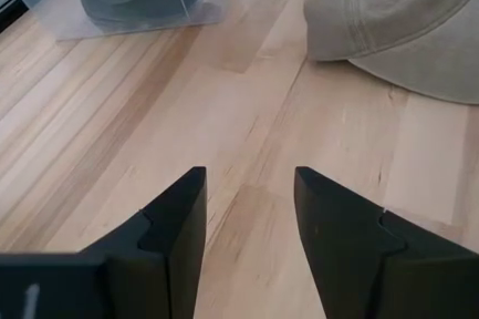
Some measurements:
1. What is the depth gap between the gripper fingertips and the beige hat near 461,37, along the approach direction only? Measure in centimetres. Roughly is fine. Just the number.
20
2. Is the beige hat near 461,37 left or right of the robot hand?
right
